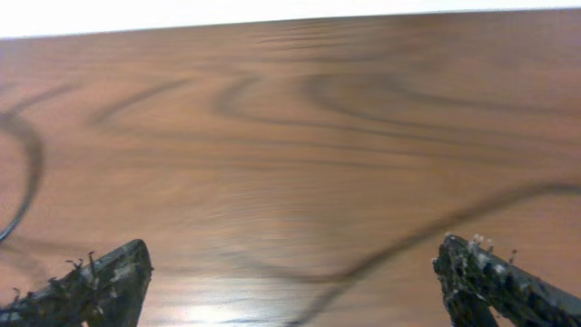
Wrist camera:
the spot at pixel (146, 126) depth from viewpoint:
31 centimetres.
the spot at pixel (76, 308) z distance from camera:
6 centimetres.
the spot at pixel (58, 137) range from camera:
32 centimetres.
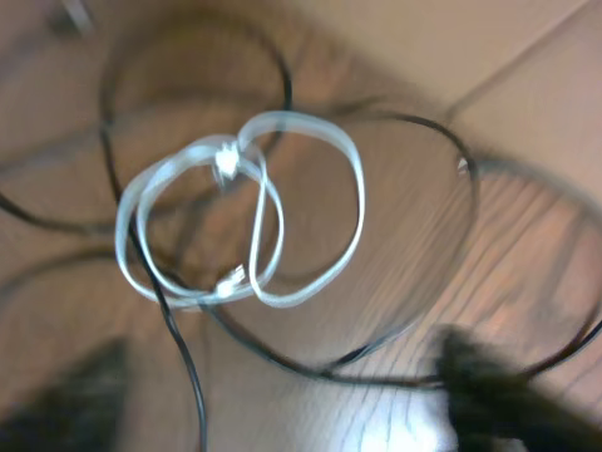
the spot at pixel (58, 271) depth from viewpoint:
29 centimetres.
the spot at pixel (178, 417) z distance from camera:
29 centimetres.
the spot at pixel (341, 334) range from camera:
30 centimetres.
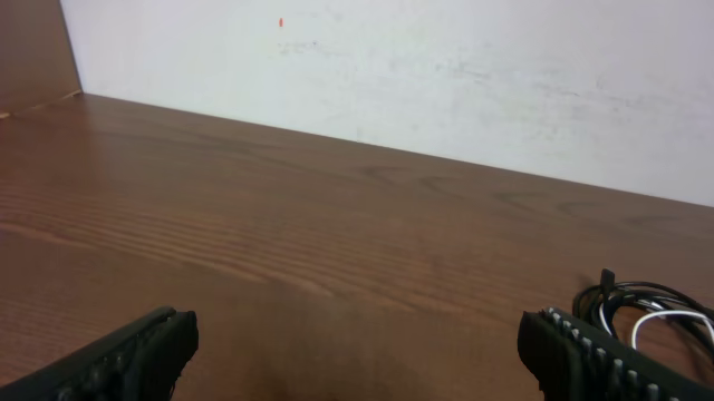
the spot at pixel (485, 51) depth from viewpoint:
53 centimetres.
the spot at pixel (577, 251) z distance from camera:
44 centimetres.
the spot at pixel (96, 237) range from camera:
34 centimetres.
